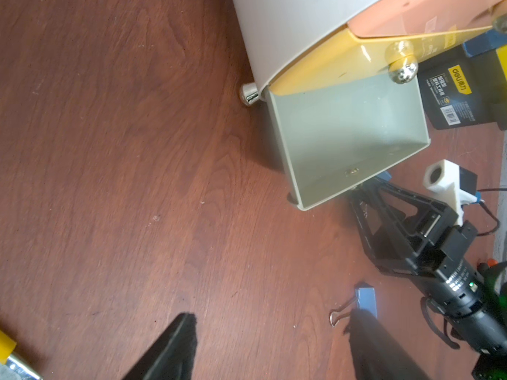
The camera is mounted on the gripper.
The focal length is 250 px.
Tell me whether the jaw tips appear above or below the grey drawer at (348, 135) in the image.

Below

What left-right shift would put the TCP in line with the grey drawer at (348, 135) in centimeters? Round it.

Right: 9 cm

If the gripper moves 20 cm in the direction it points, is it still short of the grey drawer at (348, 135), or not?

Yes

